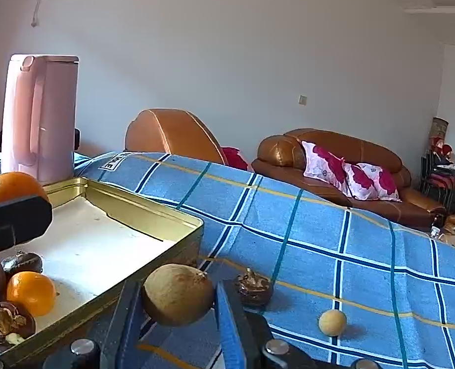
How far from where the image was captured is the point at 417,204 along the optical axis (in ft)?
9.356

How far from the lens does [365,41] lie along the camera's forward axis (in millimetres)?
2957

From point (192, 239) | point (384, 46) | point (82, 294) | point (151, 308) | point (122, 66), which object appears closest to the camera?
point (151, 308)

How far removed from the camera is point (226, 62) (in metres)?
2.555

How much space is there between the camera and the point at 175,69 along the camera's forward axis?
243.5 cm

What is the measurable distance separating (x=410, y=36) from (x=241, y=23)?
97.35 inches

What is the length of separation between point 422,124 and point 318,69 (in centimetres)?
199.0

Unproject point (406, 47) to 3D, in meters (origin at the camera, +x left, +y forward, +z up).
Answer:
(-2.386, 3.172, 1.796)

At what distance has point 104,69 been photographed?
2.233m

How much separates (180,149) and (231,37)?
1.668m

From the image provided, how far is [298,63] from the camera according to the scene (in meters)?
2.779

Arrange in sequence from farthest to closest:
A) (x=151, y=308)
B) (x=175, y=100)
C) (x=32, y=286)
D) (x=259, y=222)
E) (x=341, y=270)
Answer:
(x=175, y=100) → (x=259, y=222) → (x=341, y=270) → (x=32, y=286) → (x=151, y=308)

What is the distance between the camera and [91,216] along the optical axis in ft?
1.183

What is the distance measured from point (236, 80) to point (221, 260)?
2518 mm

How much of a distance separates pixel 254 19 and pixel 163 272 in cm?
288.7

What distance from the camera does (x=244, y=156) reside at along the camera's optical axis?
285.3cm

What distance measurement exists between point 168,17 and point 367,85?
2.259 metres

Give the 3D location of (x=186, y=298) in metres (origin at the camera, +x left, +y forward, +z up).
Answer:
(0.015, 0.108, -0.043)

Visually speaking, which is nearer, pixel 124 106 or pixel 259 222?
pixel 259 222

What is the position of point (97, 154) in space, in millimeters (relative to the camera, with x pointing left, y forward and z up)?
(1097, 2419, 275)

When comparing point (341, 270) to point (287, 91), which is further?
point (287, 91)

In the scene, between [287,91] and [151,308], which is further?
[287,91]

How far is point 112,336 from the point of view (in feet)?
0.248
